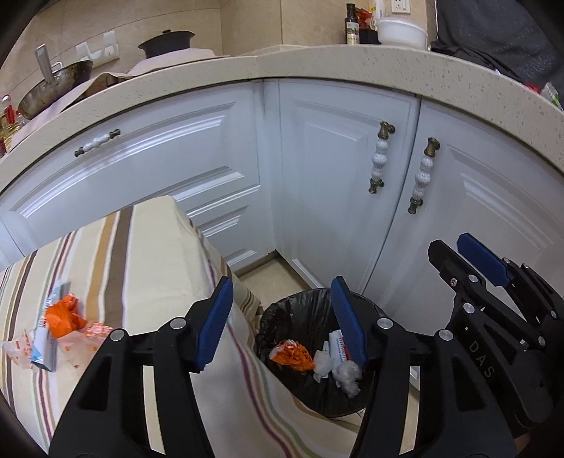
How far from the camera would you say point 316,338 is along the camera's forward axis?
0.42 m

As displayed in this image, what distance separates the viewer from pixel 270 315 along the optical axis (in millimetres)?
402

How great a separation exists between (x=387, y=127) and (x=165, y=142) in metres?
0.45

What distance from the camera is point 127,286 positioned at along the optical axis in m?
0.19

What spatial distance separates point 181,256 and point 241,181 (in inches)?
16.61

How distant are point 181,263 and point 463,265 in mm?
250

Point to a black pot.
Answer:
(165, 44)

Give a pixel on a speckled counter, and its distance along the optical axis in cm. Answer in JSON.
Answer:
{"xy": [317, 63], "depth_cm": 28.8}

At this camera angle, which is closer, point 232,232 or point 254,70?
point 254,70

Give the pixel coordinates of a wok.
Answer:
(53,88)

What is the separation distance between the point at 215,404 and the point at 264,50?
0.83 m

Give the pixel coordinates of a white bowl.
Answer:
(402, 30)

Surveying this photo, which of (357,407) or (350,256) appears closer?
(357,407)

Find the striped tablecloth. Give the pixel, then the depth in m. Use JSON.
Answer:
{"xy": [148, 254], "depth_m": 0.223}

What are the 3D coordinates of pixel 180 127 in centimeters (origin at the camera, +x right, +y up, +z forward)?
(-23.4, 23.1, 41.9)

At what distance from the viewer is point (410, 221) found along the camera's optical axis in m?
0.31

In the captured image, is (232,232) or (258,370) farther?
(232,232)

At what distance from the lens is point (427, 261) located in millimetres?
307

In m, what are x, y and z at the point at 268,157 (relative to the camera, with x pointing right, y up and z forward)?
(-0.042, 0.203, 0.603)

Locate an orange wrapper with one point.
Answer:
[63,315]

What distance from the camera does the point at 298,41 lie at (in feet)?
1.60

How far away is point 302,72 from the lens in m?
0.33

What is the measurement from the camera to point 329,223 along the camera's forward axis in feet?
1.66
